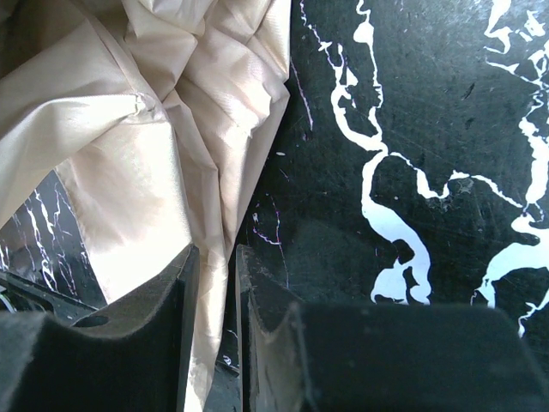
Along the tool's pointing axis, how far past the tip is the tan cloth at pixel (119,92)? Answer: Close to 26 millimetres.
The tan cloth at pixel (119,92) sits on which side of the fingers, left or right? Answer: Pretty sure it's left.
